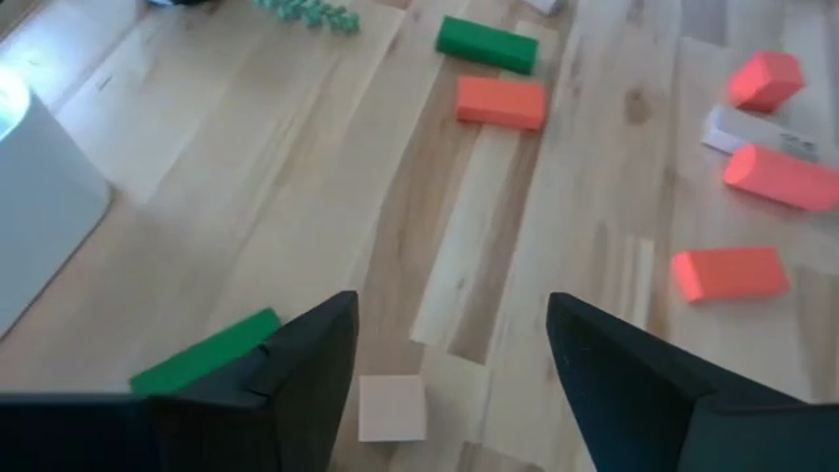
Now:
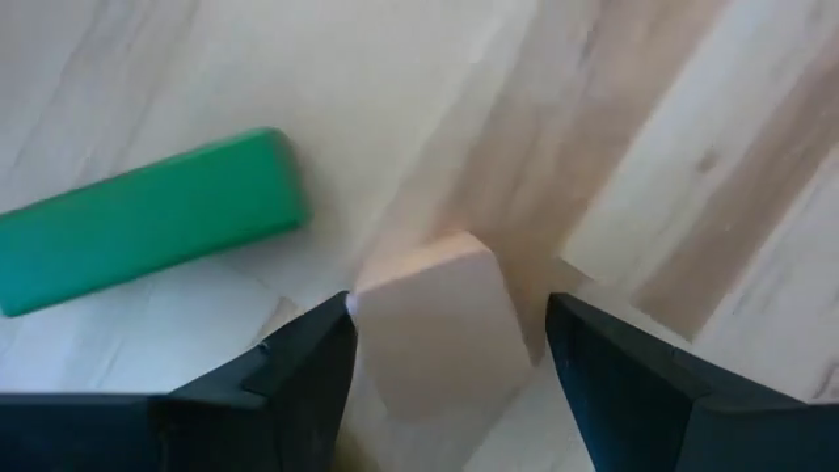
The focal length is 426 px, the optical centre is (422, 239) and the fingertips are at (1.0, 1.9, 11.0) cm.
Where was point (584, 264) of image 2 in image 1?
[421, 339]
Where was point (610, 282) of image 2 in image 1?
[436, 344]
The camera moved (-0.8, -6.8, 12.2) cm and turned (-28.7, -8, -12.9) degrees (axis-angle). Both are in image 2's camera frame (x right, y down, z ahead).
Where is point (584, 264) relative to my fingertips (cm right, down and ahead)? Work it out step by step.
In image 1: (421, 339)
Lens distortion: small
Corrected for the turn = (421, 339) rotated by (28.7, 8, 12.9) degrees = (484, 127)
Shift in y = 127 - 264 = -137 px
Pixels from centre = 127 - 239 = -112 px
Depth = (focal length * move down - pixels from centre * move ahead) / shift = (426 * (-6.8) - (-112) * 12.2) / (-137) = (-2896.8 - (-1366.4)) / (-137) = -1530.4 / (-137) = 11.2 cm
Right of the camera = (x - centre x) * depth / focal length = (584 - 422) * 11.2 / 426 = 4.3 cm
Down from the camera = (y - centre y) * depth / focal length = (264 - 239) * 11.2 / 426 = 0.7 cm
From the fingertips = (right, down, depth) - fingertips = (4.3, 0.7, 11.2) - (1.0, 1.9, 11.0) = (3.3, -1.2, 0.2) cm
Between the fingers? maybe
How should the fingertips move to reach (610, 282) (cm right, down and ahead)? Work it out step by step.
In image 1: (436, 344)
Lens distortion: small
Corrected for the turn = (436, 344) rotated by (28.7, 8, 12.9) degrees = (497, 135)
Shift in y = 135 - 282 = -147 px
Pixels from centre = 135 - 239 = -104 px
Depth = (focal length * move down - pixels from centre * move ahead) / shift = (426 * (-6.8) - (-104) * 12.2) / (-147) = (-2896.8 - (-1268.8)) / (-147) = -1628 / (-147) = 11.1 cm
Right of the camera = (x - centre x) * depth / focal length = (610 - 422) * 11.1 / 426 = 4.9 cm
Down from the camera = (y - centre y) * depth / focal length = (282 - 239) * 11.1 / 426 = 1.1 cm
From the fingertips = (right, down, depth) - fingertips = (4.9, 1.1, 11.1) - (1.0, 1.9, 11.0) = (3.9, -0.8, 0.1) cm
Between the fingers? maybe
